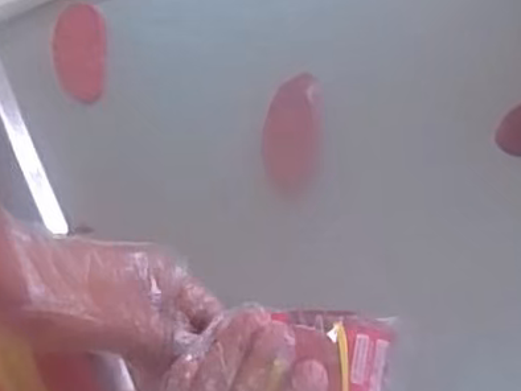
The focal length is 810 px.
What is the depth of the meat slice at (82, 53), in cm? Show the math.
Opposite edges: (80, 2), (80, 103)
Real size: about 8.2 cm
Size in the image = 103 - 2 = 101 px
Depth = focal length * real size / size in the image = 810 * 8.2 / 101 = 65.8 cm
